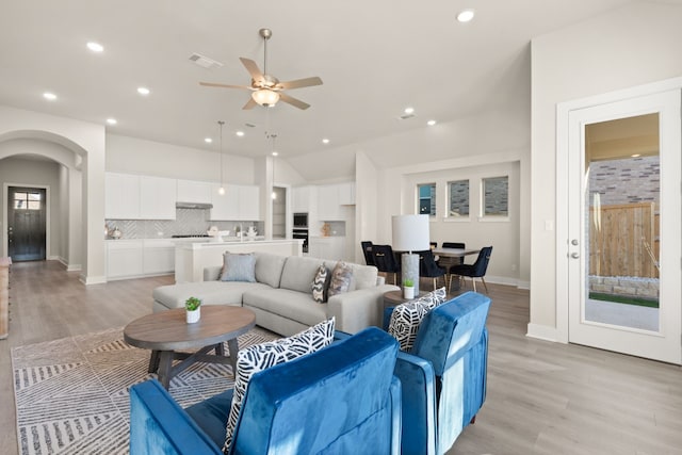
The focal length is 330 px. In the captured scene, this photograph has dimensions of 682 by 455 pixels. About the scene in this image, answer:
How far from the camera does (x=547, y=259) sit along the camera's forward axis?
3.43 meters

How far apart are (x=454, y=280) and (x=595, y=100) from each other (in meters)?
4.11

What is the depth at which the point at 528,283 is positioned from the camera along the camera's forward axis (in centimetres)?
592

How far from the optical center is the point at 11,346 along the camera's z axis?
3.10 m

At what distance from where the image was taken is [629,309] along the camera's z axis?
3025 millimetres

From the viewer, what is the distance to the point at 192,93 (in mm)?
4816

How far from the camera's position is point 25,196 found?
9500mm

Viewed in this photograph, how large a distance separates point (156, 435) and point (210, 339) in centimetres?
122

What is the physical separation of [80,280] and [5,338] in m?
3.70

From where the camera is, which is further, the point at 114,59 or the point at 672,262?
the point at 114,59

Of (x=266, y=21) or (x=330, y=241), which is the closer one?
(x=266, y=21)

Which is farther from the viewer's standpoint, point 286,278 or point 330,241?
point 330,241

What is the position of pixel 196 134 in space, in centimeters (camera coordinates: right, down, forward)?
(-311, -200, 704)

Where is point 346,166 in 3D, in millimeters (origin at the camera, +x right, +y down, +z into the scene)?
(154, -1593, 8570)

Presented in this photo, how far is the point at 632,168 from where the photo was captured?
3.04 meters

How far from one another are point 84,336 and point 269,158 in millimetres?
6497

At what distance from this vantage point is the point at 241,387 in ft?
3.36

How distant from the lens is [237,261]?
425 cm

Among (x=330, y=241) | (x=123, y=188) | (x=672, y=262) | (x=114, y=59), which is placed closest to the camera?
(x=672, y=262)

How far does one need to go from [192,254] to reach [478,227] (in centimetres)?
549

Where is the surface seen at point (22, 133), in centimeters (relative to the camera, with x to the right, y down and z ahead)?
(-558, -164, 573)

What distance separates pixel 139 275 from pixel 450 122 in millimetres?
7124

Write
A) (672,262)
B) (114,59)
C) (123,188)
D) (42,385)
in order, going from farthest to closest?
1. (123,188)
2. (114,59)
3. (672,262)
4. (42,385)
